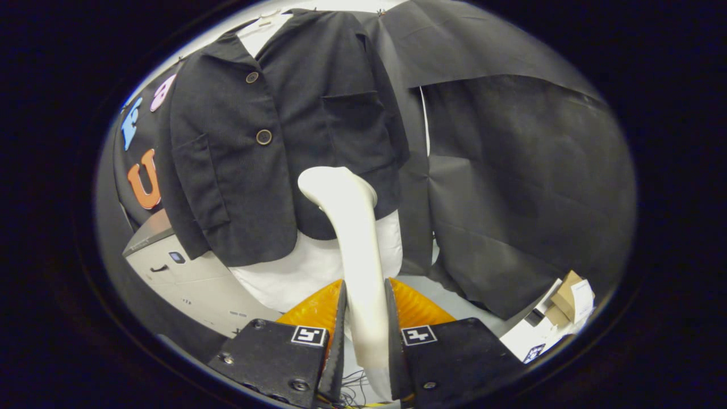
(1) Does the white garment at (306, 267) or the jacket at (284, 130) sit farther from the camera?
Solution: white garment
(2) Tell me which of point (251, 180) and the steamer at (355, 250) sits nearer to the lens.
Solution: steamer at (355, 250)
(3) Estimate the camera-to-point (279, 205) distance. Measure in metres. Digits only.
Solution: 0.230
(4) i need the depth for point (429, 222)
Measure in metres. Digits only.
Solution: 0.985
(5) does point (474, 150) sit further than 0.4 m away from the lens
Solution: Yes.
